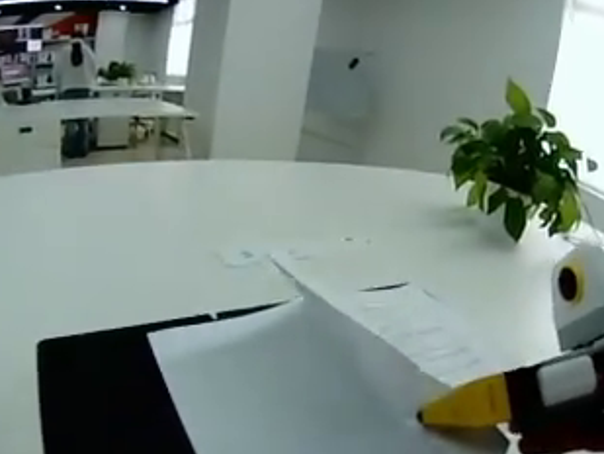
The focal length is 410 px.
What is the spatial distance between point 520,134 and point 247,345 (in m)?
0.846

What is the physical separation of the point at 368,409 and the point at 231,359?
132mm

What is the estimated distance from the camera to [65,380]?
0.291 metres

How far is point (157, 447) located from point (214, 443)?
0.043 meters

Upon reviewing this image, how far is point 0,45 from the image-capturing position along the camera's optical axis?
352.8cm

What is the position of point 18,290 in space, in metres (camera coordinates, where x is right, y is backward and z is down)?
(-0.333, -0.399, 0.060)

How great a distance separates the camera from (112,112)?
2.196 metres

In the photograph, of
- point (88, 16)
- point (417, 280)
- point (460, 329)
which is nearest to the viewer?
point (460, 329)

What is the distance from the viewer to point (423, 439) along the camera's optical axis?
0.293m

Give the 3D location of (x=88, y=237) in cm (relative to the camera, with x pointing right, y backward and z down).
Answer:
(-31.6, -55.9, 0.6)

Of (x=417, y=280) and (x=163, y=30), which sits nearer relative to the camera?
(x=417, y=280)

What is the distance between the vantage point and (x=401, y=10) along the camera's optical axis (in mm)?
3035

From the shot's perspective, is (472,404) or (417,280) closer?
(472,404)

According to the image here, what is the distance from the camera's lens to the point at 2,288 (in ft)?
1.295

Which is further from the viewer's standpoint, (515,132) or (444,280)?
(515,132)

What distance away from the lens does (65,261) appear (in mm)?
482

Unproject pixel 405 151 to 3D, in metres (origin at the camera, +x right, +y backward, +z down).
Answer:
(0.808, -3.142, -0.608)

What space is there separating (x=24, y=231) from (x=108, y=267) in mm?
206

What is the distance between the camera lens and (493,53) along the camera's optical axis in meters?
2.470

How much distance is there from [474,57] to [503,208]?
84.42 inches

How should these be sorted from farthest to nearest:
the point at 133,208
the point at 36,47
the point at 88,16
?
the point at 88,16 → the point at 36,47 → the point at 133,208

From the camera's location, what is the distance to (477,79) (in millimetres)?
2590

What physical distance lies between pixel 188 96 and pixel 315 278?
2.929m
